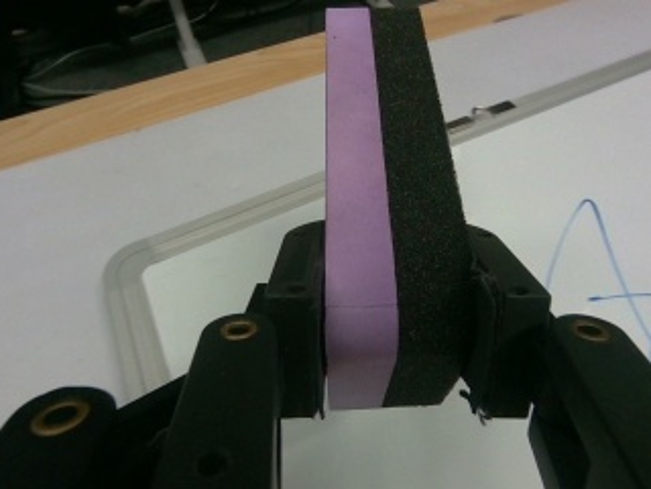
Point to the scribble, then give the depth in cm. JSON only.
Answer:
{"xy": [647, 296], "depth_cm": 19.2}

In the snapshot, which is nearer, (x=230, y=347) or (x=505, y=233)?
(x=230, y=347)

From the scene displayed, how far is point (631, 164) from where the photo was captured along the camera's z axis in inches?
9.62

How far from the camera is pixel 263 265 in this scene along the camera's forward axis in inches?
8.61

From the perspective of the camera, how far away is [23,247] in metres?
0.250

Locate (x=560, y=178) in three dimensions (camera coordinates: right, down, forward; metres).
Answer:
(0.132, -0.037, 0.241)

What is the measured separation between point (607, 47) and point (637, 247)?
0.689ft

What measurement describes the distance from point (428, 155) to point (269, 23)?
1864 millimetres

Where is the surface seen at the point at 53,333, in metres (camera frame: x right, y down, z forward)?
(-0.129, 0.042, 0.215)

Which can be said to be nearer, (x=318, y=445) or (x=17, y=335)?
(x=318, y=445)

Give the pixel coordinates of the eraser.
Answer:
(393, 204)

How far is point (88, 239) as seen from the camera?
0.820ft

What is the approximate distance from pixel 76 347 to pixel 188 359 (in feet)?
0.197

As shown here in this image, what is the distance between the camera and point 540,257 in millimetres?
210

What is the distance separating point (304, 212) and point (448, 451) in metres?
0.134

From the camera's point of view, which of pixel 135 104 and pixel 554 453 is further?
pixel 135 104

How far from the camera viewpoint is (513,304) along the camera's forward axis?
69mm

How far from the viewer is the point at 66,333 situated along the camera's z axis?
0.703ft

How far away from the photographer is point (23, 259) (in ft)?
0.802
